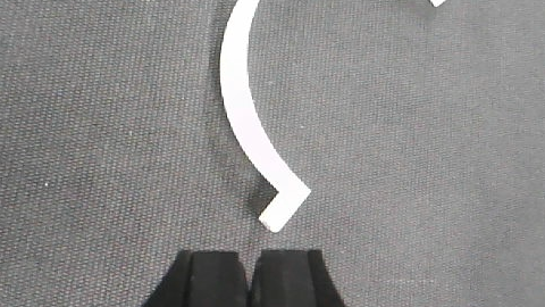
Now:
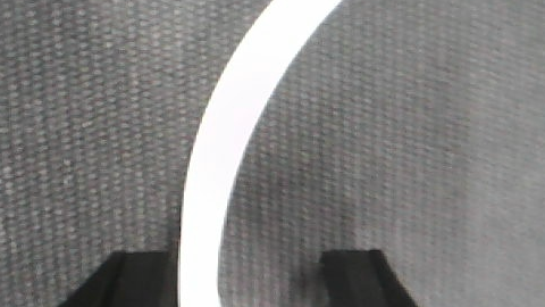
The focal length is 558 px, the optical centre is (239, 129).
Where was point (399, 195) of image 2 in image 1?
[309, 30]
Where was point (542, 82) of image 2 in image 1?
[364, 3]
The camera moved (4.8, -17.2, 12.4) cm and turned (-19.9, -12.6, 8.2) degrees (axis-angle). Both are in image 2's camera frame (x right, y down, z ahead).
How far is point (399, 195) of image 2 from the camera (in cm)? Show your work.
Match in image 1: (309, 30)
Lens distortion: small
Corrected for the turn = (309, 30) rotated by (19.9, 12.6, -8.2) degrees = (426, -227)
Parallax in y = -227 - 195 = -422 px
Pixels from centre = -227 - 129 = -356 px
Depth = (focal length · move down - pixels from centre · move ahead) / parallax = (558 · (-17.2) - (-356) · 12.4) / (-422) = (-9597.6 - (-4414.4)) / (-422) = -5183.2 / (-422) = 12.3 cm
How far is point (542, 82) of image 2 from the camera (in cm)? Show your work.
Match in image 1: (364, 3)
Lens distortion: small
Corrected for the turn = (364, 3) rotated by (19.9, 12.6, -8.2) degrees = (497, -283)
Parallax in y = -283 - 82 = -365 px
Pixels from centre = -283 - 129 = -412 px
Depth = (focal length · move down - pixels from centre · move ahead) / parallax = (558 · (-17.2) - (-412) · 12.4) / (-365) = (-9597.6 - (-5108.8)) / (-365) = -4488.8 / (-365) = 12.3 cm
